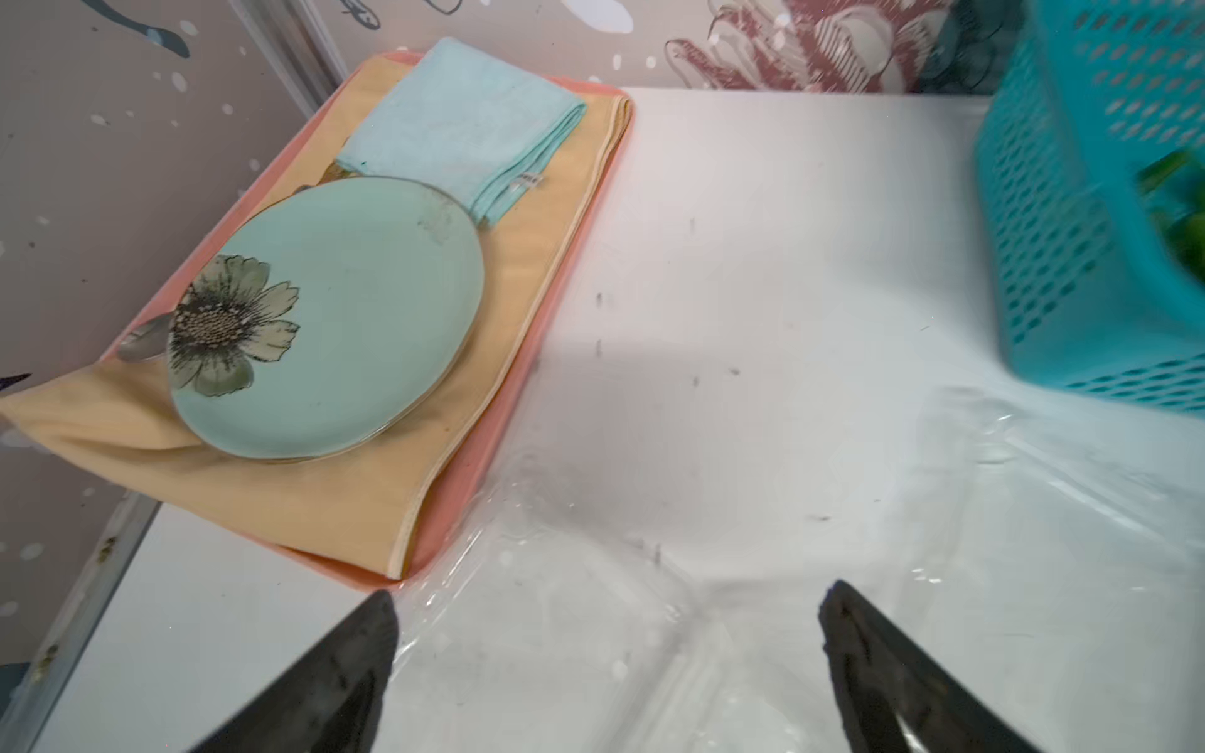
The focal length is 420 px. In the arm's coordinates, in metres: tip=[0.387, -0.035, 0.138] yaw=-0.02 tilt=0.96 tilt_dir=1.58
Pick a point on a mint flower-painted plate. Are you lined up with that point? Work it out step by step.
Mint flower-painted plate: at (366, 312)
Going straight down, the gripper lands at: (611, 610)
Offset right in the picture ≈ -0.152 m
Offset up in the picture ≈ 0.156 m
Picture right, in the arm's axes = (cos(yaw), sin(yaw)) = (cos(-0.02), sin(-0.02)) = (1.000, -0.020)
Picture up, in the arm's axes = (-sin(yaw), cos(yaw)) = (0.020, 1.000)
Move = offset right * picture right + offset up * picture up = -0.152 * (1.000, -0.020) + 0.156 * (0.020, 1.000) = (-0.149, 0.159) m
Target = tip + move = (0.387, -0.035) + (-0.149, 0.159) = (0.238, 0.124) m
Length of the move = sqrt((-0.149)^2 + 0.159^2) = 0.218 m
Lined up (within 0.02 m)? 0.218 >= 0.02, so no
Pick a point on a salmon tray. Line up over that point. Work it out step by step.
Salmon tray: at (440, 528)
Going straight down, the gripper lands at: (611, 610)
Offset right in the picture ≈ -0.087 m
Offset up in the picture ≈ 0.035 m
Picture right, in the arm's axes = (cos(yaw), sin(yaw)) = (cos(-0.02), sin(-0.02)) = (1.000, -0.020)
Picture up, in the arm's axes = (-sin(yaw), cos(yaw)) = (0.020, 1.000)
Move = offset right * picture right + offset up * picture up = -0.087 * (1.000, -0.020) + 0.035 * (0.020, 1.000) = (-0.086, 0.037) m
Target = tip + move = (0.387, -0.035) + (-0.086, 0.037) = (0.301, 0.002) m
Length of the move = sqrt((-0.086)^2 + 0.037^2) = 0.094 m
Lined up before the move (within 0.02 m)? 0.094 >= 0.02, so no
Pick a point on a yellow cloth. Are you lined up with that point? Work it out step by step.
Yellow cloth: at (292, 508)
Going straight down, the gripper lands at: (611, 610)
Offset right in the picture ≈ -0.159 m
Offset up in the picture ≈ 0.042 m
Picture right, in the arm's axes = (cos(yaw), sin(yaw)) = (cos(-0.02), sin(-0.02)) = (1.000, -0.020)
Picture up, in the arm's axes = (-sin(yaw), cos(yaw)) = (0.020, 1.000)
Move = offset right * picture right + offset up * picture up = -0.159 * (1.000, -0.020) + 0.042 * (0.020, 1.000) = (-0.158, 0.045) m
Target = tip + move = (0.387, -0.035) + (-0.158, 0.045) = (0.229, 0.010) m
Length of the move = sqrt((-0.158)^2 + 0.045^2) = 0.164 m
Lined up (within 0.02 m)? 0.164 >= 0.02, so no
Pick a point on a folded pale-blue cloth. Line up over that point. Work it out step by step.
Folded pale-blue cloth: at (462, 118)
Going straight down, the gripper lands at: (611, 610)
Offset right in the picture ≈ -0.114 m
Offset up in the picture ≈ 0.323 m
Picture right, in the arm's axes = (cos(yaw), sin(yaw)) = (cos(-0.02), sin(-0.02)) = (1.000, -0.020)
Picture up, in the arm's axes = (-sin(yaw), cos(yaw)) = (0.020, 1.000)
Move = offset right * picture right + offset up * picture up = -0.114 * (1.000, -0.020) + 0.323 * (0.020, 1.000) = (-0.108, 0.325) m
Target = tip + move = (0.387, -0.035) + (-0.108, 0.325) = (0.279, 0.290) m
Length of the move = sqrt((-0.108)^2 + 0.325^2) = 0.342 m
Lined up before the move (within 0.02 m)? 0.342 >= 0.02, so no
